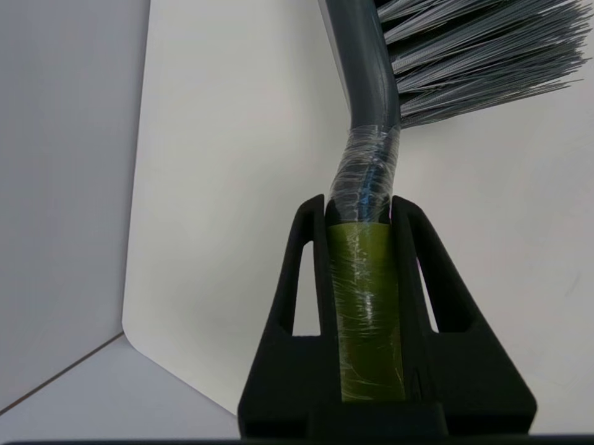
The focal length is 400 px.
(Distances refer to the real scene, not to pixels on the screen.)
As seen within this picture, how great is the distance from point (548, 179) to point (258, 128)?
19.9 centimetres

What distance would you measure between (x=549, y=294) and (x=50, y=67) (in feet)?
1.163

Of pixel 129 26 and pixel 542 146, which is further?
pixel 129 26

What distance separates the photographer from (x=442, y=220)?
0.255 m

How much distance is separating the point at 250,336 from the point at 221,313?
3.6cm

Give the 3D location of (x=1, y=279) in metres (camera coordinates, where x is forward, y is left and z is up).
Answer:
(0.316, 0.220, -0.043)

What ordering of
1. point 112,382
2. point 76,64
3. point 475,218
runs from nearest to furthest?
point 475,218
point 76,64
point 112,382

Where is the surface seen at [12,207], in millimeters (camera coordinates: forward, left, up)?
(299, 200, 11)

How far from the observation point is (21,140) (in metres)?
0.284

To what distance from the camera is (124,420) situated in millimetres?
384

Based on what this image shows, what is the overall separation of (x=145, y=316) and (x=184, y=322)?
59mm

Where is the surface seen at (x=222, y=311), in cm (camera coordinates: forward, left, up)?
(38.5, 7.0, -8.5)

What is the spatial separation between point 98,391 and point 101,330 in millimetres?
61

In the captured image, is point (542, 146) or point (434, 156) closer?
point (542, 146)

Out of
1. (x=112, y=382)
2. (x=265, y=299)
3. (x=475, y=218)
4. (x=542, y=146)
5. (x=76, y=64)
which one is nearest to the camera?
(x=542, y=146)

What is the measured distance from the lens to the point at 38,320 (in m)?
0.360

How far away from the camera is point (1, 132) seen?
0.272 meters

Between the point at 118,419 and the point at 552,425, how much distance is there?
36.7 cm

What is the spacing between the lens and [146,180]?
382 millimetres

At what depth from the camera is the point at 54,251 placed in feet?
1.130

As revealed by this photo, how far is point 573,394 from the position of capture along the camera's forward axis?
244 mm

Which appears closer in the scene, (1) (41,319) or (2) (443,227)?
(2) (443,227)

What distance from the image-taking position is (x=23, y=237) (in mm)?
316
